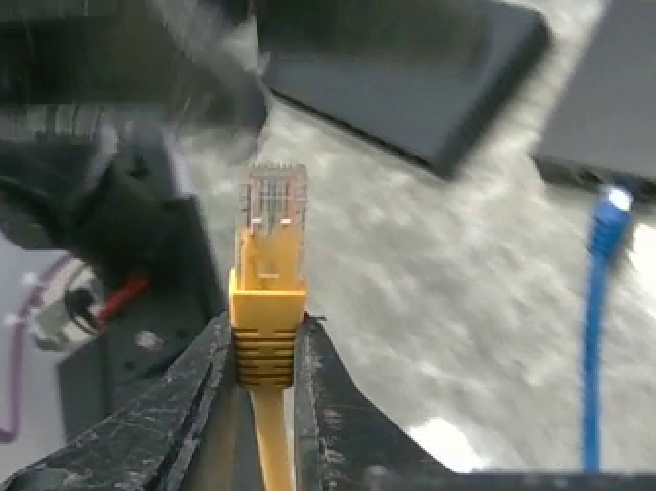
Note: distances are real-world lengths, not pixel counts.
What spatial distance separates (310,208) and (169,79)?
1.090ft

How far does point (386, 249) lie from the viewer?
417 millimetres

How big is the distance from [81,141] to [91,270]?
10.5 centimetres

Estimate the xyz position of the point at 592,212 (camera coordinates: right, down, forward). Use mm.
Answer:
(124, -16, 369)

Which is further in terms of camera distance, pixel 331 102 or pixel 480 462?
pixel 331 102

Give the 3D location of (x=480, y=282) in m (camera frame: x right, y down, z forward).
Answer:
(0.074, 0.018, 0.381)

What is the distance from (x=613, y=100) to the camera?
36.3 centimetres

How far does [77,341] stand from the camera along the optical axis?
0.493 m

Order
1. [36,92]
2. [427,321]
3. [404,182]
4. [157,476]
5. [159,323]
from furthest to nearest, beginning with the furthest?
[159,323] > [404,182] > [427,321] > [36,92] > [157,476]

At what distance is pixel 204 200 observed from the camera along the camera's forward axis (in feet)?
1.660

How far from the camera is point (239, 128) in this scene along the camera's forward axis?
0.119 meters

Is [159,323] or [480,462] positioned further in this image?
[159,323]

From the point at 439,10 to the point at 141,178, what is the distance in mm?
413

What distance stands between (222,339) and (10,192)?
0.306 metres

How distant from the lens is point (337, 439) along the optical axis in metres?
0.087

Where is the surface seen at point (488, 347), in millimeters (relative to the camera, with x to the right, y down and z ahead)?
(74, 47, 363)

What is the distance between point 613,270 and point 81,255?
0.299m

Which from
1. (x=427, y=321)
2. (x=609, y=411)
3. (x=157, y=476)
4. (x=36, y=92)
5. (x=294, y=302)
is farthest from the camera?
(x=427, y=321)

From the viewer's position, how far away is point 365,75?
45.4cm

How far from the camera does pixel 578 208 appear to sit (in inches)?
14.71

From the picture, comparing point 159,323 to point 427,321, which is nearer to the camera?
point 427,321

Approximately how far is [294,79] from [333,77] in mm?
31

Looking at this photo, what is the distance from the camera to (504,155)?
409 millimetres
